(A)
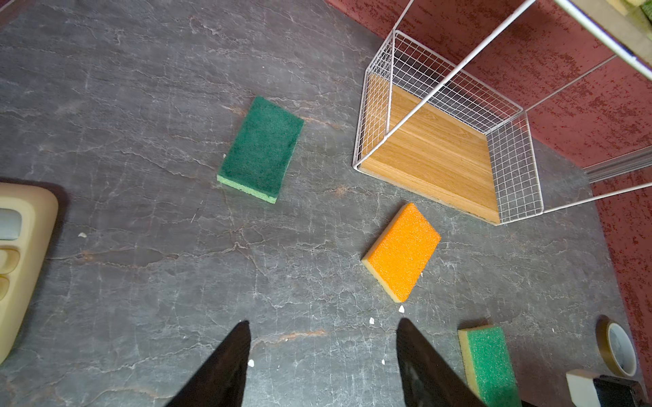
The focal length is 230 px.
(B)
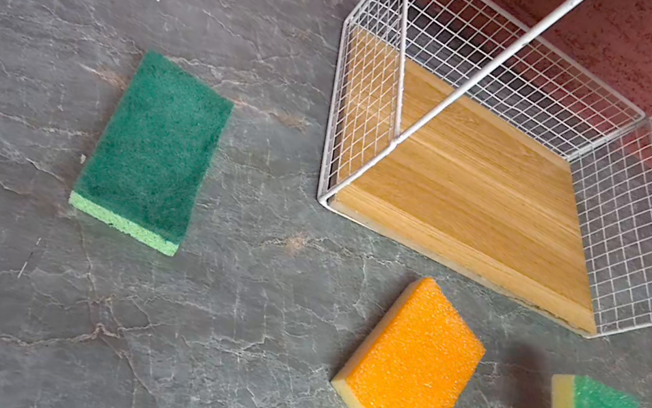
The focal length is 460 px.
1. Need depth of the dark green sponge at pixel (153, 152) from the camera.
About 10.8 in.
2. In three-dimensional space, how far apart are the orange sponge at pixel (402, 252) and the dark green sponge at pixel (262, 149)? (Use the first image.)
About 8.5 in.
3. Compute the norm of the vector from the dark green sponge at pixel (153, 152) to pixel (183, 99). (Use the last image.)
About 1.8 in.
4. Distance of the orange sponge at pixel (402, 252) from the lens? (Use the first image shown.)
About 12.0 in.
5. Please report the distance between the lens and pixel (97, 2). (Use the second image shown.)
About 12.6 in.
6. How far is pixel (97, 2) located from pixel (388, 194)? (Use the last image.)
About 10.2 in.
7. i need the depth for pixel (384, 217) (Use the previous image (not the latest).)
About 13.3 in.
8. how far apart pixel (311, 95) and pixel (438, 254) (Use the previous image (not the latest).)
About 11.9 in.
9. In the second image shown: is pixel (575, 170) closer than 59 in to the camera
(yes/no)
Yes.
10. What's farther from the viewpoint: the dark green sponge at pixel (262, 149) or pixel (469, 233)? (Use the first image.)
Pixel (469, 233).
